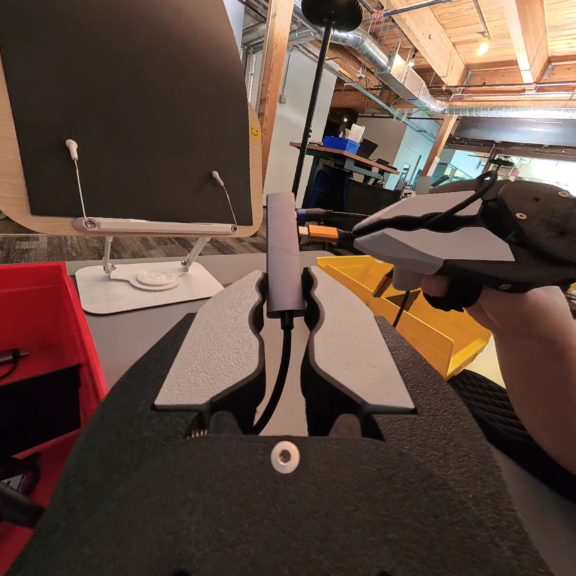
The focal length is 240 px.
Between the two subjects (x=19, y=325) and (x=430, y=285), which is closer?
(x=430, y=285)

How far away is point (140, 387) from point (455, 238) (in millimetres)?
181

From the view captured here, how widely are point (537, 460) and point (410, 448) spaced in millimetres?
395

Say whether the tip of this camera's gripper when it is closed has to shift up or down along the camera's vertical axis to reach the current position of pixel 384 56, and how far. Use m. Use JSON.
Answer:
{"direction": "up", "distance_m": 3.590}

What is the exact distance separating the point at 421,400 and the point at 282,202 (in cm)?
14.3

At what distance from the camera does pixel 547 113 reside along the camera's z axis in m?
4.060

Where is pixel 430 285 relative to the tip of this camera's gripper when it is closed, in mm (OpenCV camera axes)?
(102, 7, 26)

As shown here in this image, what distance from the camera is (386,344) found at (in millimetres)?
82

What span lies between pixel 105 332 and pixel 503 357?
473mm

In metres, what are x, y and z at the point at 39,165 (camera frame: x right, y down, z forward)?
(-0.270, -0.134, 0.263)

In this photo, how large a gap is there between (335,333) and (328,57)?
6.437 m

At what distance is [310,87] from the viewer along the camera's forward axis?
16.221 ft

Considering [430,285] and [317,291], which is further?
[430,285]

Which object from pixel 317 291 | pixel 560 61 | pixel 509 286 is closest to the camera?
pixel 317 291

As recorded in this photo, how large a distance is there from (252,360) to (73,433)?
248 millimetres

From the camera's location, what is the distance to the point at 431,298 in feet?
0.623

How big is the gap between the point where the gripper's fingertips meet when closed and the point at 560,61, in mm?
6881

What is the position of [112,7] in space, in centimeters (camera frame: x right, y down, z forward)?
(-21.8, -34.8, 30.1)

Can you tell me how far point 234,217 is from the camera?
403 millimetres

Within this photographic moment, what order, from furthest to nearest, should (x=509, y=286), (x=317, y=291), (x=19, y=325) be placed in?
(x=19, y=325) → (x=509, y=286) → (x=317, y=291)

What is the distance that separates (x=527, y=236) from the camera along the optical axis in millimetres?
148

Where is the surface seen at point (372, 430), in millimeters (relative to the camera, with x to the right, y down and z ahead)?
(21, 36, 61)

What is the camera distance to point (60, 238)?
208.7 cm

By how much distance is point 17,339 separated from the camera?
263 mm

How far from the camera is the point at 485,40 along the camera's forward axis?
3921 millimetres

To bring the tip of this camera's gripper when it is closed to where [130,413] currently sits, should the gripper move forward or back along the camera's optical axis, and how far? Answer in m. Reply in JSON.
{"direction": "back", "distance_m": 0.084}

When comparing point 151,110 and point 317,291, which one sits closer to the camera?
point 317,291
